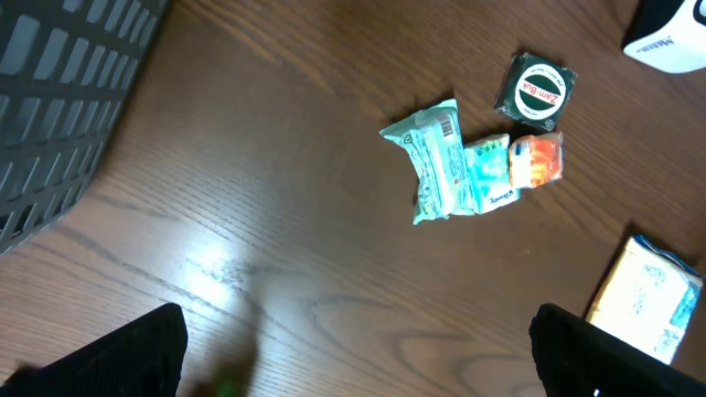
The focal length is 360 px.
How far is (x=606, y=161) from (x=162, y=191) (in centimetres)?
49.7

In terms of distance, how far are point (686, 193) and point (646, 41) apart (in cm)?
21.4

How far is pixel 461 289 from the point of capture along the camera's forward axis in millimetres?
428

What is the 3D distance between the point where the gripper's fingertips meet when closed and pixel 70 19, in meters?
0.219

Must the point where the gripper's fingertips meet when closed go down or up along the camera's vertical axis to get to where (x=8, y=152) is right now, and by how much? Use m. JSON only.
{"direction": "up", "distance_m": 0.058}

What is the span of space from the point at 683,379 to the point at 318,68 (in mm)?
344

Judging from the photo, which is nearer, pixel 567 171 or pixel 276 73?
pixel 276 73

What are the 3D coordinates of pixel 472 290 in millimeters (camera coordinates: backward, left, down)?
(-431, -141, 110)

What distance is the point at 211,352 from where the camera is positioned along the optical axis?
0.391 metres

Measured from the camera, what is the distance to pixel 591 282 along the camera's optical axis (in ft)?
1.503

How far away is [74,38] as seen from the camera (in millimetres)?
199

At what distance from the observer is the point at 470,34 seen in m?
0.369

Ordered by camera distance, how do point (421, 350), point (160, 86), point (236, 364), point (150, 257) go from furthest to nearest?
point (421, 350) > point (236, 364) > point (150, 257) > point (160, 86)

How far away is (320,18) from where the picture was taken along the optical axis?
342mm

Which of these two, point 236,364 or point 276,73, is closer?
point 276,73

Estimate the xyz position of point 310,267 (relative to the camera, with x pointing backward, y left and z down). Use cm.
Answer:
(-39.0, 4.9, 7.4)

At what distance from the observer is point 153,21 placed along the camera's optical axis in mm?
300

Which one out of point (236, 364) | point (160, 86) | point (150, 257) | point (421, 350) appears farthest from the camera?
point (421, 350)

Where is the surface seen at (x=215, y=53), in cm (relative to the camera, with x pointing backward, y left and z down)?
(-33.2, 13.0, -13.6)

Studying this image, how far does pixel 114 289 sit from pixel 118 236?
57 millimetres

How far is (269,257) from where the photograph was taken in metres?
0.380

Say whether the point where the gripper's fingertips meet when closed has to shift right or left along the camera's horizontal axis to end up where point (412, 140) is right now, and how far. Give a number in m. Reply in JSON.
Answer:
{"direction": "right", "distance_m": 0.056}

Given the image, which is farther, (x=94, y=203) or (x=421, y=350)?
(x=421, y=350)

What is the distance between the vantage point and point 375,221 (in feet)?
1.288

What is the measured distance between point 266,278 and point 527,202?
12.25 inches

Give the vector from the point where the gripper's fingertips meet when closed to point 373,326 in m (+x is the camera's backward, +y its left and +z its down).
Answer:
(-0.323, -0.022, 0.116)

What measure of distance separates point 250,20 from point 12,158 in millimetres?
220
